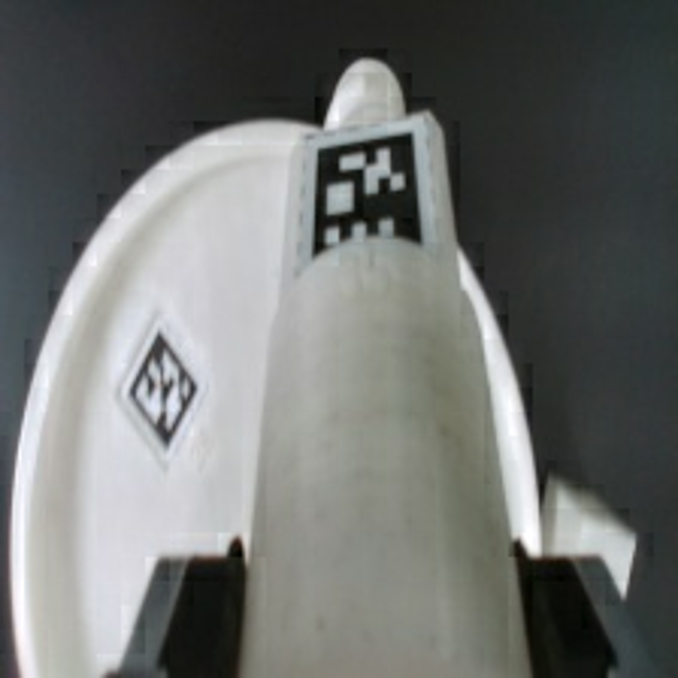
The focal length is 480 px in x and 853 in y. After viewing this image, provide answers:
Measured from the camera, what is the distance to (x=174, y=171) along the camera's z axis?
17.6 centimetres

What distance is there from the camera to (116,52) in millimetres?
187

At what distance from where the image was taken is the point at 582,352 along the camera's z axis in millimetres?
201

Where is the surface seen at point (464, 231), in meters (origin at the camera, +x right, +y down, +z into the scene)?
(0.049, -0.024, 0.196)

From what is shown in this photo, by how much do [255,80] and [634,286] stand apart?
0.163m

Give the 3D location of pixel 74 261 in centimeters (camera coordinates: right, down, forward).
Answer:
(-10.7, -1.6, 19.1)

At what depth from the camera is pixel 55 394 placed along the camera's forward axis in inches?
7.25

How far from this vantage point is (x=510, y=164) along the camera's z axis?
19.5cm

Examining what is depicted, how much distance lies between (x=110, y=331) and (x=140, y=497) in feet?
0.131

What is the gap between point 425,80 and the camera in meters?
0.191

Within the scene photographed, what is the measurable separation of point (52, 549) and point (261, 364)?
0.309 ft

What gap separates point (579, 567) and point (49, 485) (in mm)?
193

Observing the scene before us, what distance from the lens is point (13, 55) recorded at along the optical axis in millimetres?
186

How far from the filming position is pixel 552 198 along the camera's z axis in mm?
196

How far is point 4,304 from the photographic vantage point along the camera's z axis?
19.1 cm

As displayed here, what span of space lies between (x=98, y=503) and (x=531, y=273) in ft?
0.607

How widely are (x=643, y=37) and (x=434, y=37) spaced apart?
85mm

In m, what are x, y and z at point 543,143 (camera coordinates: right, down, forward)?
(0.081, -0.043, 0.194)
